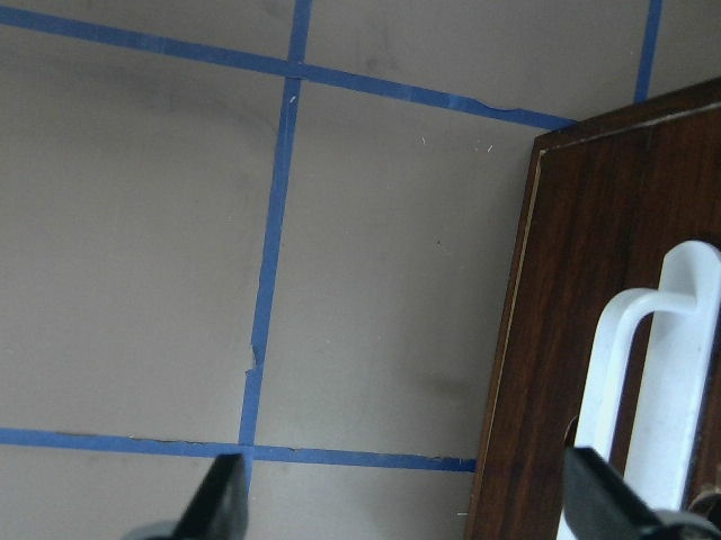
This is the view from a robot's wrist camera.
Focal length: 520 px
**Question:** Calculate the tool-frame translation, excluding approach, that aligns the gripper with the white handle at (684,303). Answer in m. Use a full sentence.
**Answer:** In the gripper frame, pointing the fingers straight at the white handle at (684,303) calls for a shift of 0.108m right and 0.043m up.

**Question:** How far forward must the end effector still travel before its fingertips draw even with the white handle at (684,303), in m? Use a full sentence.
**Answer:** In the gripper's forward direction, the gap from the tips to the white handle at (684,303) measures 0.038m.

